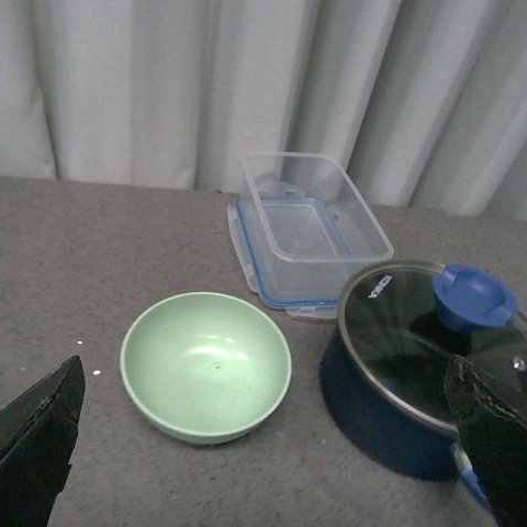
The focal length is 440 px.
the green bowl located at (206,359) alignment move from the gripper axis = left 2.2 cm; down 20.4 cm
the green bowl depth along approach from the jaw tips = 23.1 cm
